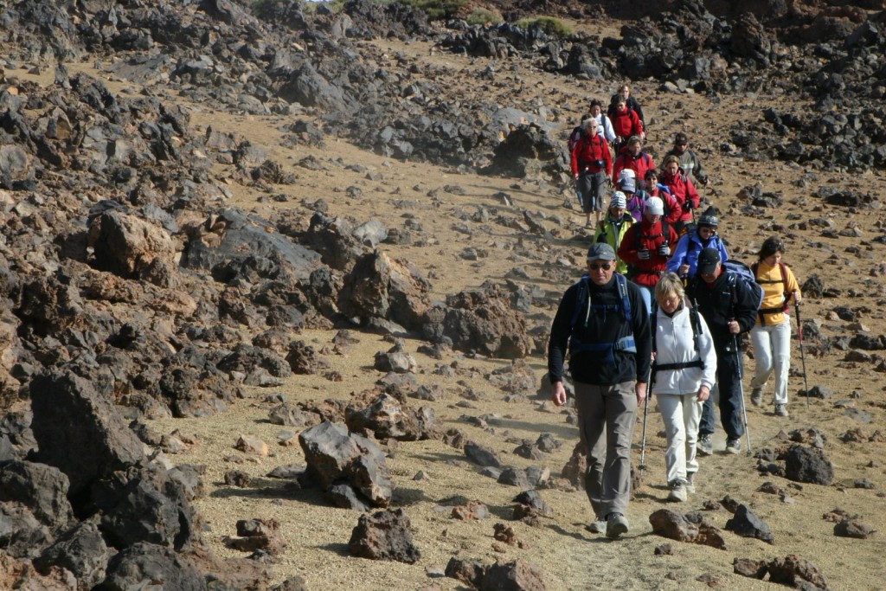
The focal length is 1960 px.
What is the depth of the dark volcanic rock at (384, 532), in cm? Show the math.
Endpoints: (348, 549), (419, 550)
Physical size ≈ 37.0 cm
Apparent size = √((419 - 348)² + (550 - 549)²) = 71 px
Depth = focal length · physical size / apparent size = 1960 · 37.0 / 71 = 1021.4 cm
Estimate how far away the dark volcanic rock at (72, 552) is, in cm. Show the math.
Endpoints: (40, 567), (93, 523)
Physical size ≈ 28.7 cm
Apparent size = √((93 - 40)² + (567 - 523)²) = 69 px
Depth = focal length · physical size / apparent size = 1960 · 28.7 / 69 = 815.2 cm
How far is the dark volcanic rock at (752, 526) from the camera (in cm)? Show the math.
Endpoints: (728, 520), (773, 541)
Physical size ≈ 33.8 cm
Apparent size = √((773 - 728)² + (541 - 520)²) = 50 px
Depth = focal length · physical size / apparent size = 1960 · 33.8 / 50 = 1325.0 cm
